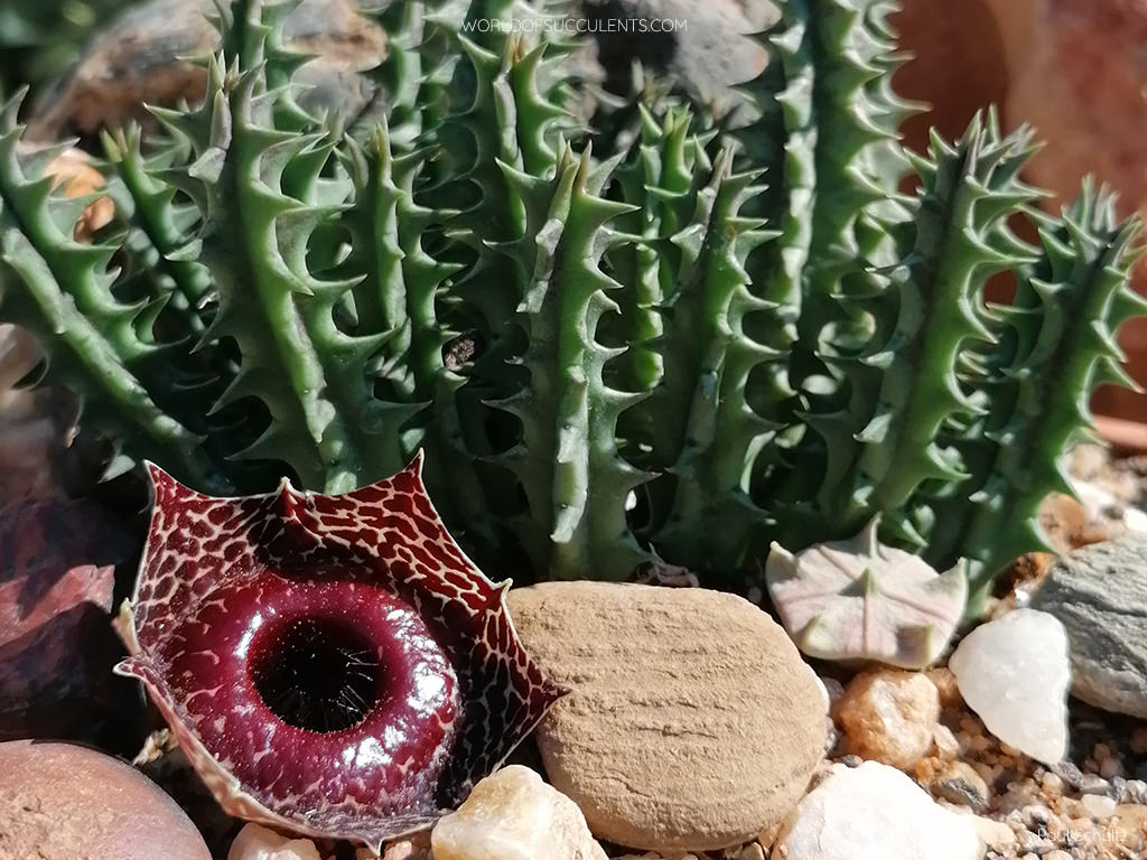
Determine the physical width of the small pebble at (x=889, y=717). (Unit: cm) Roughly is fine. 1cm
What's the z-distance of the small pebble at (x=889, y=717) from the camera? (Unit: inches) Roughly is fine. 7in
